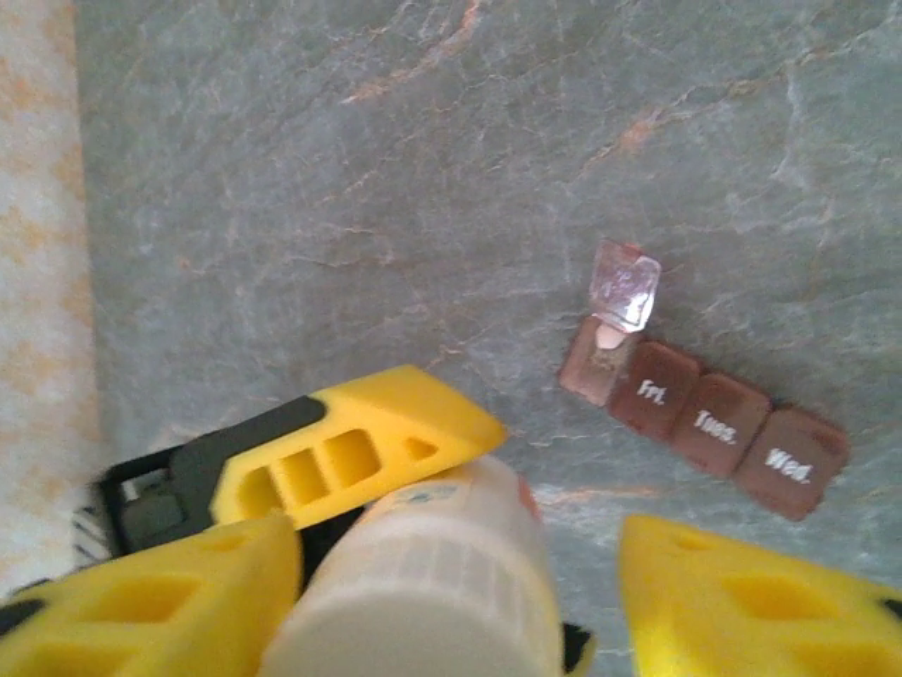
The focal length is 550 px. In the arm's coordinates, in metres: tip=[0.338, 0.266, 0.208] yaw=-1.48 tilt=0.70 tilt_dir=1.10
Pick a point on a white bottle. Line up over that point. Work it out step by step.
White bottle: pixel (437, 588)
Spot straight below the gripper: (458, 541)
Offset right in the picture ≈ 0.013 m, after correcting for the viewing angle (in raw pixels, the point is left of the landing spot)
Offset up in the picture ≈ 0.007 m, after correcting for the viewing angle (in raw pixels, the point is below the landing spot)
Picture right, in the arm's axes = (cos(yaw), sin(yaw)) = (cos(-1.48), sin(-1.48)) = (0.091, -0.996)
Picture up, in the arm's axes = (-sin(yaw), cos(yaw)) = (0.996, 0.091)
Move = offset right · picture right + offset up · picture up = 0.013 · (0.091, -0.996) + 0.007 · (0.996, 0.091) = (0.008, -0.012) m
New position = tip + move = (0.338, 0.266) + (0.008, -0.012) = (0.346, 0.254) m
Length of the move = √(0.008² + (-0.012)²) = 0.014 m
Lined up before moving (within 0.02 m)? 0.014 < 0.02, so yes
